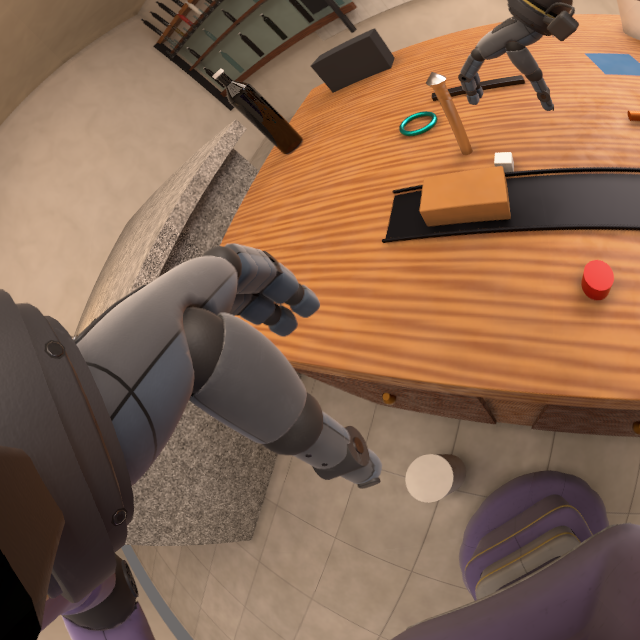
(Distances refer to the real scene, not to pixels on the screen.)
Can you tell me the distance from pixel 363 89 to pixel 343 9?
309.6cm

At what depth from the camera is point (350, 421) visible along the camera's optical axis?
1.430m

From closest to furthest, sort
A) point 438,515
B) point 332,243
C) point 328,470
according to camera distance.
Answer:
1. point 328,470
2. point 332,243
3. point 438,515

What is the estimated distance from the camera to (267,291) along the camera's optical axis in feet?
0.515

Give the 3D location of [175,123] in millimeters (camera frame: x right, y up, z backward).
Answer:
(-2042, 2777, -3200)

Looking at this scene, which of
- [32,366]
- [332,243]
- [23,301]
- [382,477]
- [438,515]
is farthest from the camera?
[23,301]

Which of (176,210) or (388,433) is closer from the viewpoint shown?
(176,210)

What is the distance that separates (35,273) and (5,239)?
56.3 cm

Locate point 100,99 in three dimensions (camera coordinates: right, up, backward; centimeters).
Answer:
(-281.5, 282.8, -229.3)

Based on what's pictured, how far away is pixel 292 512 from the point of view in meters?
1.379

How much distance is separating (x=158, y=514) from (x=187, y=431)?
455mm

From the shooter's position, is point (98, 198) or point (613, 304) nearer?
point (613, 304)

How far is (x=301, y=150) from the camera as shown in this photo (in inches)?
30.09

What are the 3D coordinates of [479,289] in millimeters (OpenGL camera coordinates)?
(184, 35, -308)

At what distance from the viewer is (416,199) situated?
42.2 cm

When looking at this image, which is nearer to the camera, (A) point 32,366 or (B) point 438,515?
(A) point 32,366

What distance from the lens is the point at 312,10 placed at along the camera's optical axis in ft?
7.125

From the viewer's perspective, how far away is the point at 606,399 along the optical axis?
0.587ft

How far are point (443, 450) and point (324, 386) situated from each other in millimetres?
743

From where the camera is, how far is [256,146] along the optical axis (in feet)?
14.206

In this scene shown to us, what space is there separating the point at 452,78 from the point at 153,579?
3.904 metres

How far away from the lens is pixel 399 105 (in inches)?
22.66

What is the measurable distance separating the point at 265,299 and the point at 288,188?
0.621 meters
